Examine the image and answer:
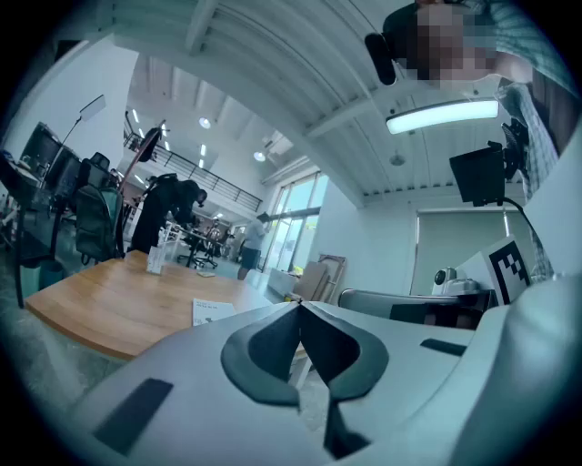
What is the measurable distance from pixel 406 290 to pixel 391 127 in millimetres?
2303

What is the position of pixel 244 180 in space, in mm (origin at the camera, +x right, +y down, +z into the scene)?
(-2585, -2627, 6379)

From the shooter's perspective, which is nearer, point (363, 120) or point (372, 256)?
point (363, 120)

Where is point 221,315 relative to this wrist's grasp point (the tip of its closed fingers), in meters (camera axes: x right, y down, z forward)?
(-0.324, 0.295, 0.383)

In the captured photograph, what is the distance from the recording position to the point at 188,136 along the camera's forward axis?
13.974ft

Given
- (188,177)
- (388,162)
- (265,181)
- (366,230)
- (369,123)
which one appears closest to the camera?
(369,123)

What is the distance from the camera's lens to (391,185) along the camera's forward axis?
2.29m

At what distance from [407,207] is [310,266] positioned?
2.48 metres

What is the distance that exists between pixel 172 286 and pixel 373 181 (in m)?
3.11

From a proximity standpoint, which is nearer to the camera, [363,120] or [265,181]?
[363,120]

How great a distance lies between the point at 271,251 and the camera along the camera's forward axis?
5.40 metres

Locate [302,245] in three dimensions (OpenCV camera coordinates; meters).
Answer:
(0.199, 0.382, 4.387)

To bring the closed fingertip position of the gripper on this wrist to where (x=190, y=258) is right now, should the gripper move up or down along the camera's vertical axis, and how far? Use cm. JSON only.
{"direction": "down", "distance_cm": 32.3}

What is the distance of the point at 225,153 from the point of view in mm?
5490

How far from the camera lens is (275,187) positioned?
663.6 centimetres

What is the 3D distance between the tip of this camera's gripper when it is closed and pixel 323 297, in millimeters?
2869

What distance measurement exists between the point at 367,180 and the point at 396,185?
1.865 ft

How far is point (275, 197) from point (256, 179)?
1.53m

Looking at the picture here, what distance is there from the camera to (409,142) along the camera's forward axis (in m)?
1.35

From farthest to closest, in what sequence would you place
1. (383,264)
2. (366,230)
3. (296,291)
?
(296,291) → (366,230) → (383,264)

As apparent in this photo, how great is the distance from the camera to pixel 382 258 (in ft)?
7.53

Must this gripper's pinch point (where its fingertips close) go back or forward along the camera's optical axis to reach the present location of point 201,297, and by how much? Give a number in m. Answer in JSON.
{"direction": "forward", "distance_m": 0.474}

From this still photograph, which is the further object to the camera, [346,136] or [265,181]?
[265,181]

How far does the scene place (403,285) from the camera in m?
1.87

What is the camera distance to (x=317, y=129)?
1.54m

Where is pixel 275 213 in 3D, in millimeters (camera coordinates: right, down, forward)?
(-982, -932, 6344)

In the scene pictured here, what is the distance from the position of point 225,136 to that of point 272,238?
5249 millimetres
